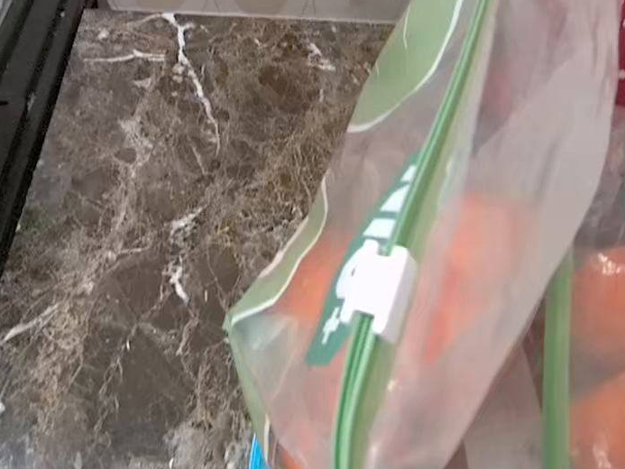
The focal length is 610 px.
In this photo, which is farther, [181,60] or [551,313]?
[181,60]

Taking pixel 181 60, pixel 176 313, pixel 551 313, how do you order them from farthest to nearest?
pixel 181 60
pixel 176 313
pixel 551 313

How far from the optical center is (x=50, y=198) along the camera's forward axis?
438mm

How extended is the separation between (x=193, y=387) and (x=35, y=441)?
0.08m

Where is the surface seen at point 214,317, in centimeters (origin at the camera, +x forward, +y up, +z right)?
(39.2, -4.7, -6.1)

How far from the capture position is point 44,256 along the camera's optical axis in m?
0.41

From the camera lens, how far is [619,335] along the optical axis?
0.32 m

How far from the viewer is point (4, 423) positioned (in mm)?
343

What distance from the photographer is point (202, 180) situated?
46.2 centimetres

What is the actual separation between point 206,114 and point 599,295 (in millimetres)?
328

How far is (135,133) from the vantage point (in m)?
0.49

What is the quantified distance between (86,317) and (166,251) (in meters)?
0.06

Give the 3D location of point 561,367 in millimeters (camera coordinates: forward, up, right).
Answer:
(320, -64, 132)

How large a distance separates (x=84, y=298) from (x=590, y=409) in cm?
29.9

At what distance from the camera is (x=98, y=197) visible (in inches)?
17.47

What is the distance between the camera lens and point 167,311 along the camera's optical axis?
39.2 centimetres

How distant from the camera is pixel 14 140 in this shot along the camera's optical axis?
458 mm

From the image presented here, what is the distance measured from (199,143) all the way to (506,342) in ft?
1.32

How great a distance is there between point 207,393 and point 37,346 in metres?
0.10

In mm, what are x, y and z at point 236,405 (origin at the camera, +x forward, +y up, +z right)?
(360, -90, -42)

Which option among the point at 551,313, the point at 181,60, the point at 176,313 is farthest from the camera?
the point at 181,60
